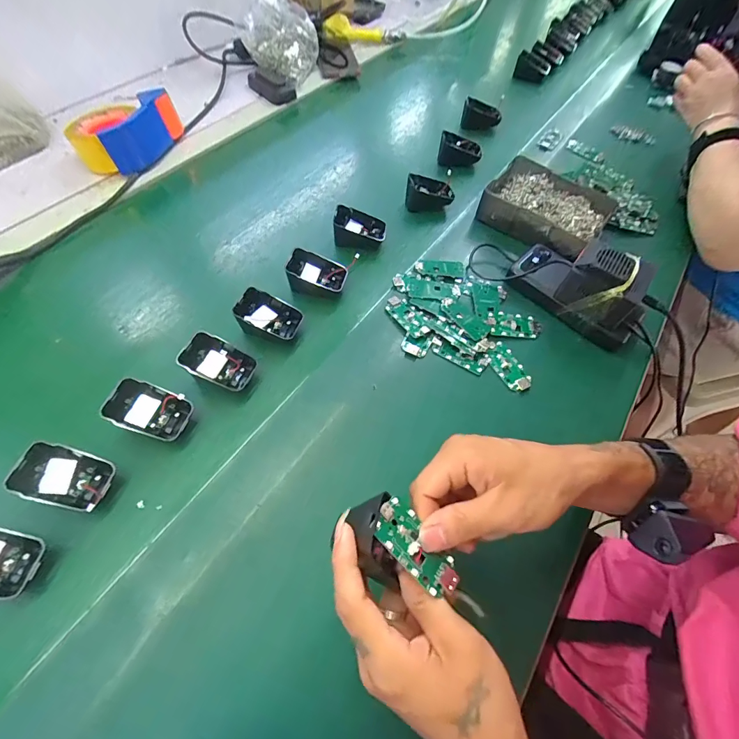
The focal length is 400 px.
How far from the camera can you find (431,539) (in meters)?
0.249

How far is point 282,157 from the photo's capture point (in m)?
0.664

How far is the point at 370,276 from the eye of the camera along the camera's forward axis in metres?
0.511

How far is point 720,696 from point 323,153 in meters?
0.784

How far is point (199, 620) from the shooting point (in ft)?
1.012

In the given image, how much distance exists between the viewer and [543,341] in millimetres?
463

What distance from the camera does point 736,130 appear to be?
0.596m

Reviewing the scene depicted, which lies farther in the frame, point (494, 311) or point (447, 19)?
point (447, 19)

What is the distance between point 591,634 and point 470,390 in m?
0.264

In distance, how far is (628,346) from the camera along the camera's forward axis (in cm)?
45.8

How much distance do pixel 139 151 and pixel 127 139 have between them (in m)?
0.022

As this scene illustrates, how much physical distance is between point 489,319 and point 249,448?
0.979 ft

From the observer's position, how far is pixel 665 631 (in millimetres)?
364

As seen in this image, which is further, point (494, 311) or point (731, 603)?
point (494, 311)

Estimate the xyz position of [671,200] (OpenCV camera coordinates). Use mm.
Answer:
(464, -260, 613)

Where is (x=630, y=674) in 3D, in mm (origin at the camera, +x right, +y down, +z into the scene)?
(229, 268, 350)

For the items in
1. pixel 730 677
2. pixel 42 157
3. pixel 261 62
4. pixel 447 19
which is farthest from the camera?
pixel 447 19

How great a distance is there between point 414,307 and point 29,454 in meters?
0.388

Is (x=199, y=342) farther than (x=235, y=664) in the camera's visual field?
Yes

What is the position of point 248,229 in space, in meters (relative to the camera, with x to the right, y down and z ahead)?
(-0.168, -0.195, 0.551)

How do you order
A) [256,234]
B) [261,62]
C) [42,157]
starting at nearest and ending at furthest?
[256,234] → [42,157] → [261,62]

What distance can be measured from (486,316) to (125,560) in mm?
426

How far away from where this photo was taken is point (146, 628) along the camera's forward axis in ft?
0.981
